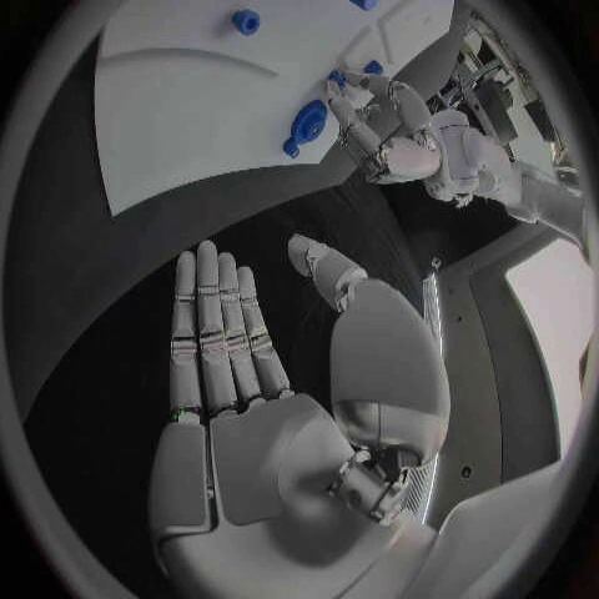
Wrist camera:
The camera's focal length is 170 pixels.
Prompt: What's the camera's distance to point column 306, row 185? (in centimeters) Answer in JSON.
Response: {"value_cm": 45.2}

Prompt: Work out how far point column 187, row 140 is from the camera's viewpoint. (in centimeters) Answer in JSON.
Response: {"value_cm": 10.4}

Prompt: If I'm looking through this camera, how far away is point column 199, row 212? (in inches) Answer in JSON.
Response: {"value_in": 8.3}

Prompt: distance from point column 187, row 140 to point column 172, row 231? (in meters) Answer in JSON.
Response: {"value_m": 0.124}

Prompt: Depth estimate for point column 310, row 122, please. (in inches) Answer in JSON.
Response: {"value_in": 7.2}

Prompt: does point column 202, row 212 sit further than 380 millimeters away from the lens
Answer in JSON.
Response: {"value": false}

